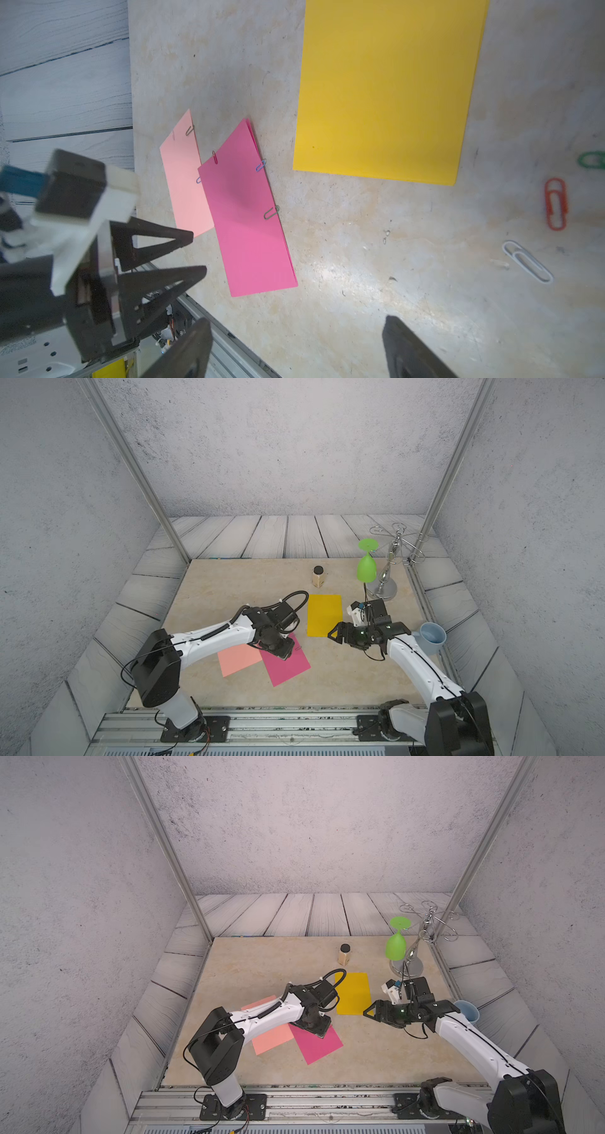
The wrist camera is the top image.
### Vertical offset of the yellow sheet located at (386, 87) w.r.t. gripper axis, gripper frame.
Up: 8.7 centimeters

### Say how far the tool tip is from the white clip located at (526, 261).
14.2 centimeters

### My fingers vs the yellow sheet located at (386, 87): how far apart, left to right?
Right: 6.8 centimeters

